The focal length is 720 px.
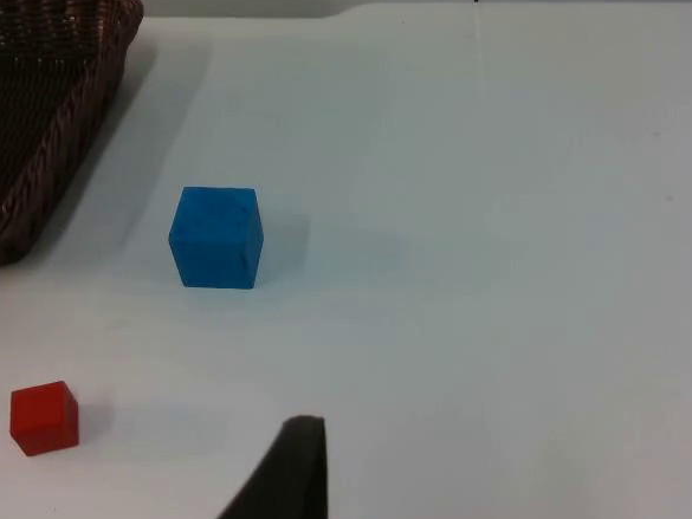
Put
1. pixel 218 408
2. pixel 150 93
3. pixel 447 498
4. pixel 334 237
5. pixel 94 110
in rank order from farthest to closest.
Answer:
pixel 150 93 → pixel 94 110 → pixel 334 237 → pixel 218 408 → pixel 447 498

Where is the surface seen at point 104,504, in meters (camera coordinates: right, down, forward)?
(-0.133, 0.136, 0.402)

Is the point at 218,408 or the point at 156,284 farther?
the point at 156,284

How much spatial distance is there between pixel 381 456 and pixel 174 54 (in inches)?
17.68

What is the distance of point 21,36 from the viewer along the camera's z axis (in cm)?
64.9

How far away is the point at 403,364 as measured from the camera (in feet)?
1.495

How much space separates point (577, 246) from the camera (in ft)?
1.702

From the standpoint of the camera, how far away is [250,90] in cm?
65.0

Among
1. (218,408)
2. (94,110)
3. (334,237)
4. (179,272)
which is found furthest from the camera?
(94,110)

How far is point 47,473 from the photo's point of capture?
41.5 centimetres

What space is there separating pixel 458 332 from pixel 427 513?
12.3 centimetres

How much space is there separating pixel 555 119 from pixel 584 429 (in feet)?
0.959

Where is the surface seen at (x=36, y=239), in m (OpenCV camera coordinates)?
(-0.222, -0.014, 0.526)

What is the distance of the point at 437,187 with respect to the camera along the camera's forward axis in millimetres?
563

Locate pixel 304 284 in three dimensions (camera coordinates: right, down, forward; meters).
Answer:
(-0.029, 0.017, 0.501)

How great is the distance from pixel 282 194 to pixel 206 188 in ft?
0.263

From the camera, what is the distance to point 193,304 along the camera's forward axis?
0.492 meters

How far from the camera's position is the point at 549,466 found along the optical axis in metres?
0.409

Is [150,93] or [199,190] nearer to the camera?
[199,190]

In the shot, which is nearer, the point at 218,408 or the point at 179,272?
the point at 218,408

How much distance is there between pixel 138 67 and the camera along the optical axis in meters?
0.675

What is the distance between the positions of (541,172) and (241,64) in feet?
0.965

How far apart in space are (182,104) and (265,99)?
7.2cm
